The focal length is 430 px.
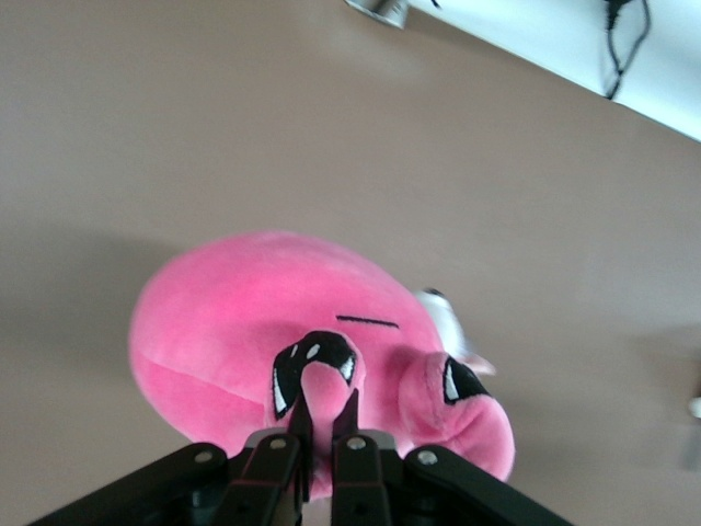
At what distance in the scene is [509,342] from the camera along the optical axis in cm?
65.9

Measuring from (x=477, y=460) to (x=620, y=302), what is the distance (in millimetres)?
706

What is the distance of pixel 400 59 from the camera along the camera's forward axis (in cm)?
57.1

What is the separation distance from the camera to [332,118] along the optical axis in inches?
21.55

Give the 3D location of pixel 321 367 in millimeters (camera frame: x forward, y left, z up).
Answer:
(152, 12, -36)

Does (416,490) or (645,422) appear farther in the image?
(645,422)

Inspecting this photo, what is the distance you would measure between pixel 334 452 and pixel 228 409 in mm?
85

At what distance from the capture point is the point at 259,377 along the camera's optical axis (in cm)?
18.7

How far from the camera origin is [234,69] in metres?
0.505

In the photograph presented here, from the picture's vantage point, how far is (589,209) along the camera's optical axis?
2.280ft

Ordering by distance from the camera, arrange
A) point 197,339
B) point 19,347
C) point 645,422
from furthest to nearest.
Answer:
point 645,422
point 19,347
point 197,339

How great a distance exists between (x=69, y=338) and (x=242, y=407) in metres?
0.390

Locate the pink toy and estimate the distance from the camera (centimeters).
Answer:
(252, 329), 19.2 centimeters

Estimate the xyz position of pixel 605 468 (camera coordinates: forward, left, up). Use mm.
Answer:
(746, -445, -356)

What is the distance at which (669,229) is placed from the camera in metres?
0.756

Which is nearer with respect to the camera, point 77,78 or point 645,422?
point 77,78

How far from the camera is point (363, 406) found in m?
0.184

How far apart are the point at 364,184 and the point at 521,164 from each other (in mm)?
260
